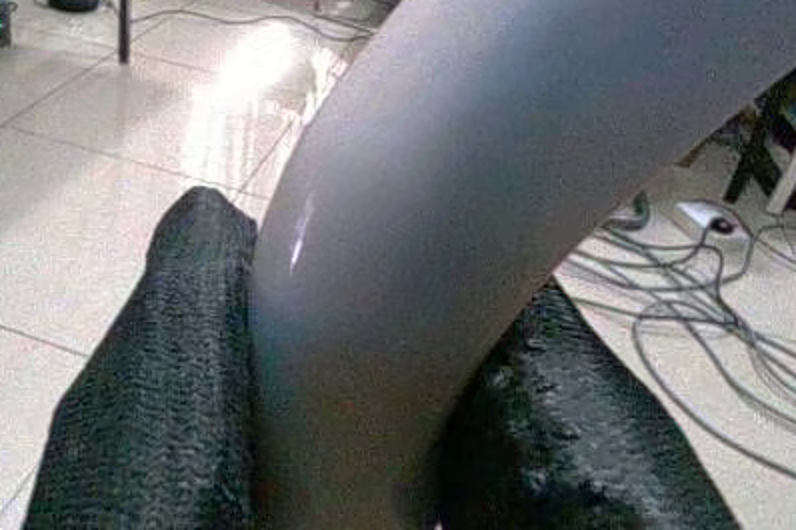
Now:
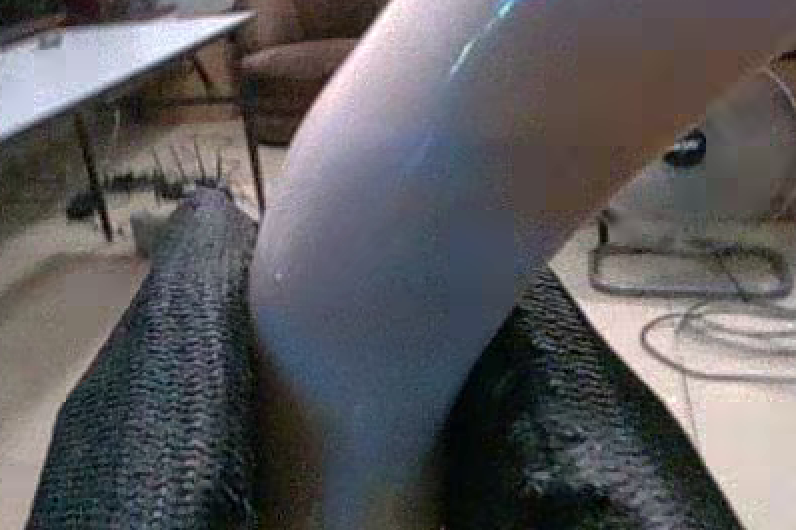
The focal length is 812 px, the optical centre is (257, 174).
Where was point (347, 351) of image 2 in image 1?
moved
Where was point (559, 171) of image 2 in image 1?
on the gripper
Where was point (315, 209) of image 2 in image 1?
moved
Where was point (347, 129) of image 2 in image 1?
moved
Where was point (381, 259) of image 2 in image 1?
moved
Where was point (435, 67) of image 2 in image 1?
moved
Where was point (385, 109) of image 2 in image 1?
moved
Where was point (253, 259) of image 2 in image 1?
on the gripper
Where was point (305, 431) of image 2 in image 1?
on the gripper
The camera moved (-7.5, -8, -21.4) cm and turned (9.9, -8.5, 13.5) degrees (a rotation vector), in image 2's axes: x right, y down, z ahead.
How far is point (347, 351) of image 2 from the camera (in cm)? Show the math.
In image 1: it moved, so can't triangulate
Depth by eye ≈ 6.6 cm
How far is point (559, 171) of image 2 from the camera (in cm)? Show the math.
In image 1: it moves with the camera, so can't triangulate
Depth by eye ≈ 6.1 cm
